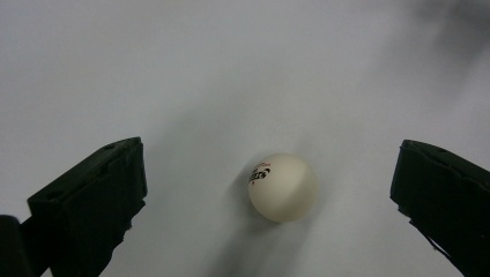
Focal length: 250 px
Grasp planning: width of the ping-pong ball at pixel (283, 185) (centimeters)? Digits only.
3.8
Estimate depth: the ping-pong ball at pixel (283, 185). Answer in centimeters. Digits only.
13.3
